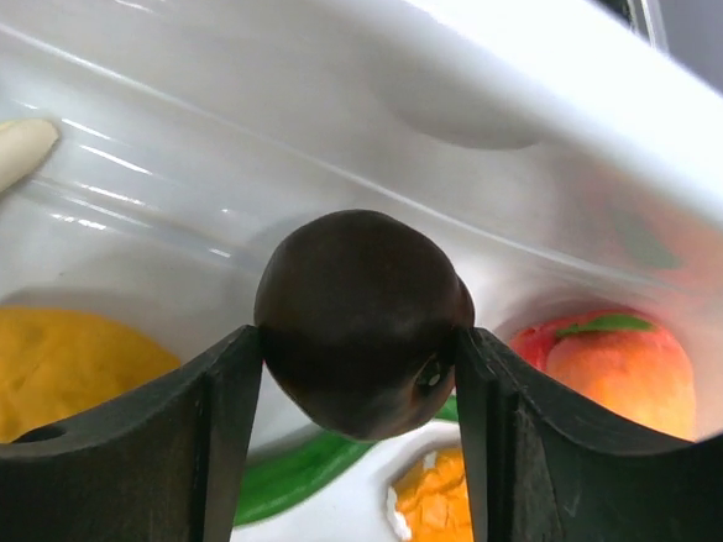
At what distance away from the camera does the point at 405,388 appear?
0.435 feet

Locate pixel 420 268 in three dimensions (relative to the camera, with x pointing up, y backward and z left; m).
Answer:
(0.001, -0.136, -0.015)

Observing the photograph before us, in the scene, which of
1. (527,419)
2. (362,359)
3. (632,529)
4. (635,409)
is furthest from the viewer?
(635,409)

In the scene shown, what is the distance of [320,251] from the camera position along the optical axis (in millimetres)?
136

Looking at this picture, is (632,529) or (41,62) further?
(41,62)

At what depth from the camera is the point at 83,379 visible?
0.14 m

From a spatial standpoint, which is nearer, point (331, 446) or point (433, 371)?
point (433, 371)

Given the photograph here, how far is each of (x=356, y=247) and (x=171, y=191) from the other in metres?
0.08

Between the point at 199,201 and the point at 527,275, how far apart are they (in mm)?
129

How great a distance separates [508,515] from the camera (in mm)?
90

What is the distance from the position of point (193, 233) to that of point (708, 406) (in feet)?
0.67

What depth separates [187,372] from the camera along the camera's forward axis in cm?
10.6

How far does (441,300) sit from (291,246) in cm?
4.2

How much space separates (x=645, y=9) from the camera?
0.25 meters

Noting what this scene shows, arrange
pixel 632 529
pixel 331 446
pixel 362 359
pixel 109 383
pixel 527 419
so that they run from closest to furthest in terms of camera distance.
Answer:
pixel 632 529 < pixel 527 419 < pixel 362 359 < pixel 109 383 < pixel 331 446

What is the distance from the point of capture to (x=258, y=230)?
0.20 metres

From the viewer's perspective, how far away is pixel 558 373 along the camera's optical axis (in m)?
0.19

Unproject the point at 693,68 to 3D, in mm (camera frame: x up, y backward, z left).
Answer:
(101, -258, -166)

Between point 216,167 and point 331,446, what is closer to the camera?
point 216,167

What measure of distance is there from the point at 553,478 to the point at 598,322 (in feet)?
0.46

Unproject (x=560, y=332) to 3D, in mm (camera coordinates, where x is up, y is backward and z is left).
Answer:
(-24, -202, -76)

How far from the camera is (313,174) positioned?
0.603 feet
